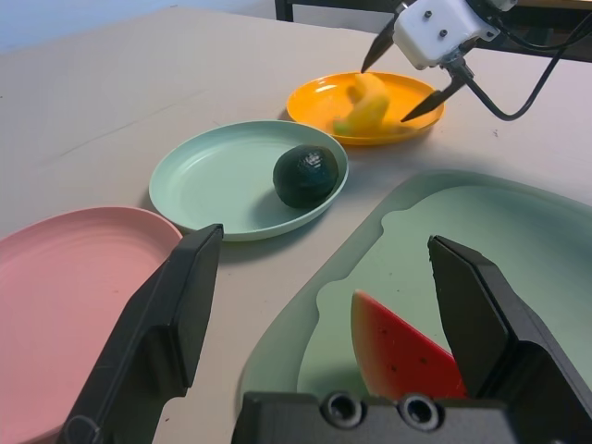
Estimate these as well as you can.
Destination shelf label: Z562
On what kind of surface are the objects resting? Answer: The objects are resting on a light-coloured, flat tabletop.
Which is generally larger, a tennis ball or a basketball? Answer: A basketball
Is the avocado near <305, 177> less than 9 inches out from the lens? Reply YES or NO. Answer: NO
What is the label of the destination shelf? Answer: The destination shelf is labelled Z562.
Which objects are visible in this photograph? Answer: Plates, a tray, toy-like food items and robot grippers
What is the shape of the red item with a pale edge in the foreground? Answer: A wedge, like a slice
